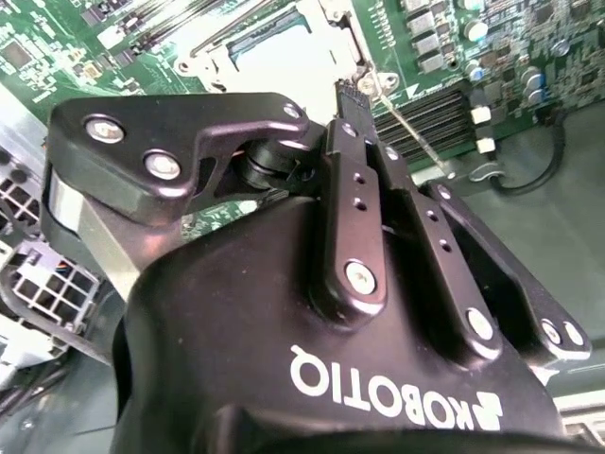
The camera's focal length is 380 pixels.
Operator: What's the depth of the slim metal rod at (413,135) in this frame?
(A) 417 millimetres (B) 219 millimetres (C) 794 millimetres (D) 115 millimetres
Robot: B
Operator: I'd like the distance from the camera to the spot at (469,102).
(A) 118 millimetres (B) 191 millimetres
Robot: B
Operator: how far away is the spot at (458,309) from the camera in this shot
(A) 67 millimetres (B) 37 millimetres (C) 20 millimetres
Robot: A
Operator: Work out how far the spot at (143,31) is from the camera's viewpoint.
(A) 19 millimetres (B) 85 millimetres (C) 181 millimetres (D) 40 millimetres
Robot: C
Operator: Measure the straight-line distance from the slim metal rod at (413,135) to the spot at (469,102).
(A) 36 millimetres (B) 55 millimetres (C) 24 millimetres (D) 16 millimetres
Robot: A
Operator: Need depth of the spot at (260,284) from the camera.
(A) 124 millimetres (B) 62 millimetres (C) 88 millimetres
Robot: B
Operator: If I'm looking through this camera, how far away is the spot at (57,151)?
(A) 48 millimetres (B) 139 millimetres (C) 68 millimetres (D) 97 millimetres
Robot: C
